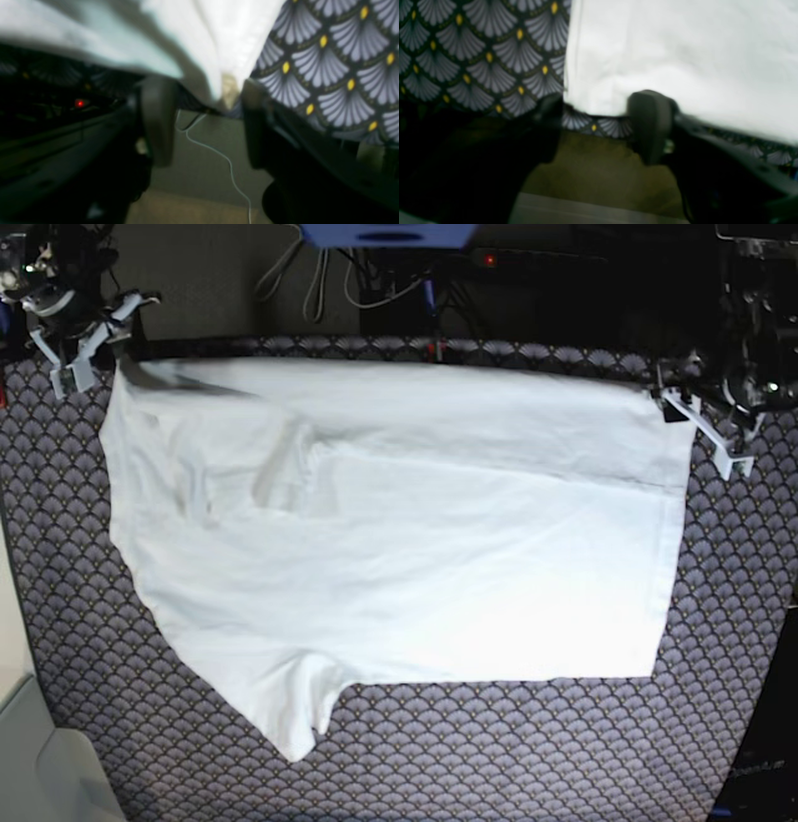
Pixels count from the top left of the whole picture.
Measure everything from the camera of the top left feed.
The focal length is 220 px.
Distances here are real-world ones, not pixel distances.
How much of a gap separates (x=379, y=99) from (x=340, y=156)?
0.092 meters

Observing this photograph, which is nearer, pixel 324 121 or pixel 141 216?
pixel 324 121

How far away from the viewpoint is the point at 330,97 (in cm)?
12.6

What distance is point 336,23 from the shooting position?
12.0 cm

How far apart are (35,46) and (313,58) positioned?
0.535 feet

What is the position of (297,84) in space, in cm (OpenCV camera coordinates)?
(5.9, -1.7, 12.6)

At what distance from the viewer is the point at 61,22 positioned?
0.117 metres

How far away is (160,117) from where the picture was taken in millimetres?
88

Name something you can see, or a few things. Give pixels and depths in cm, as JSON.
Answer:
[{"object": "counter", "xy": [368, 46], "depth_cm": 12.0}]

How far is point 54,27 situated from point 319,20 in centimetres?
14.8

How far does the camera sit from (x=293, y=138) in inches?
2.83

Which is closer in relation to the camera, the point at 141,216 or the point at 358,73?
the point at 358,73

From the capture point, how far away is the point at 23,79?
5.36 inches

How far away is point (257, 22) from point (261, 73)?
0.029 metres

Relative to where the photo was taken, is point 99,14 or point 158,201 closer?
point 99,14

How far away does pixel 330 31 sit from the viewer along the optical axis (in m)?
0.121

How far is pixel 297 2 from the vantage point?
0.394 ft

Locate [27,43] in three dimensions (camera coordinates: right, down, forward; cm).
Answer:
(-9.9, -4.0, 12.7)
